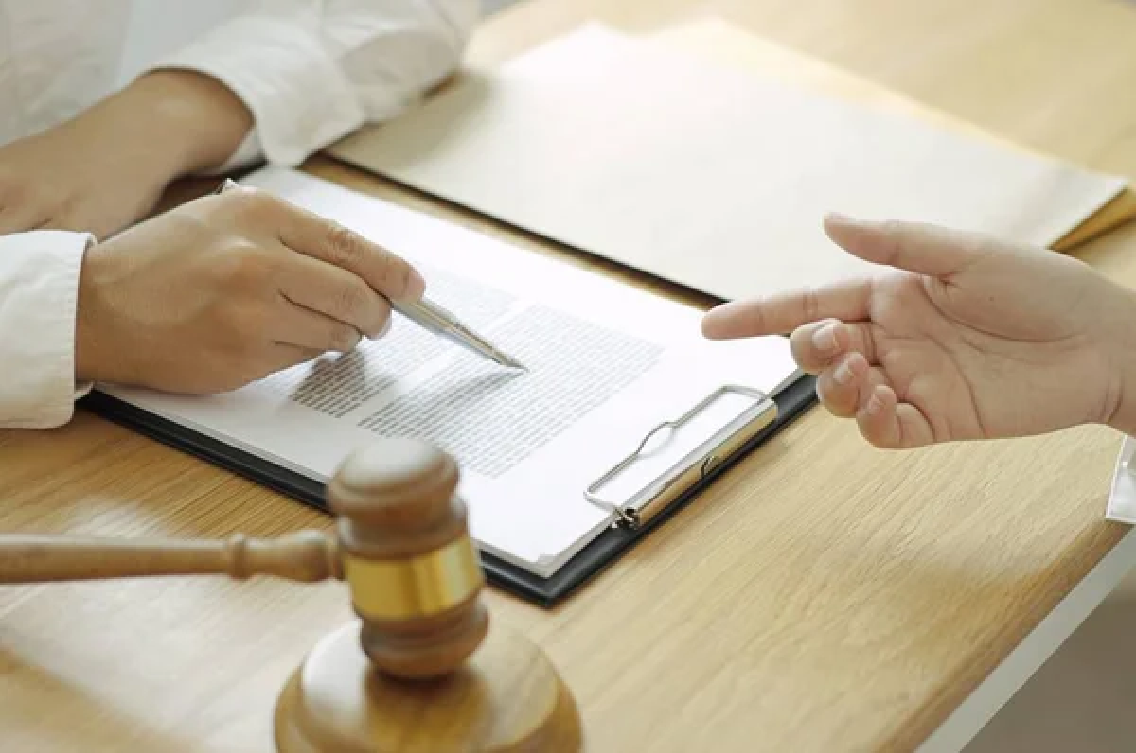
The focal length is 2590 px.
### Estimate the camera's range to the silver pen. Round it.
About 108 centimetres.

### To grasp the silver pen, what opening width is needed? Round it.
About 1 centimetre.

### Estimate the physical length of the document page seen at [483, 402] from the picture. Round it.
About 28 centimetres.

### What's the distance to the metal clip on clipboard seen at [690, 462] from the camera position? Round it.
About 101 centimetres.

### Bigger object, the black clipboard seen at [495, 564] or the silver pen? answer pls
The black clipboard.

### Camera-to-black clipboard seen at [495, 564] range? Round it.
About 97 centimetres.

